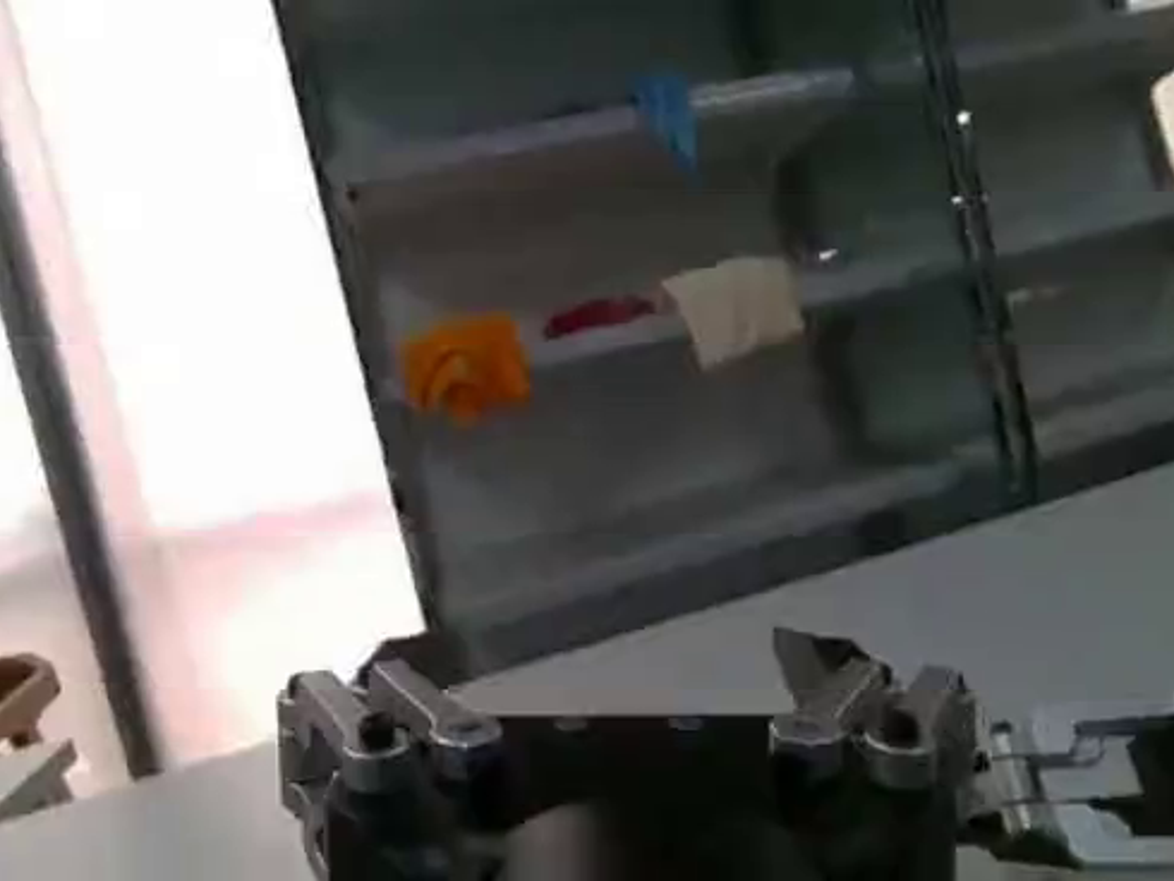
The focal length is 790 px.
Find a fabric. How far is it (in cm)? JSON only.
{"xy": [736, 298], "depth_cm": 128.2}
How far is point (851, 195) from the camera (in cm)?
147.3
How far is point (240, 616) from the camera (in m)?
1.729
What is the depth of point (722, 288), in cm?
128.0
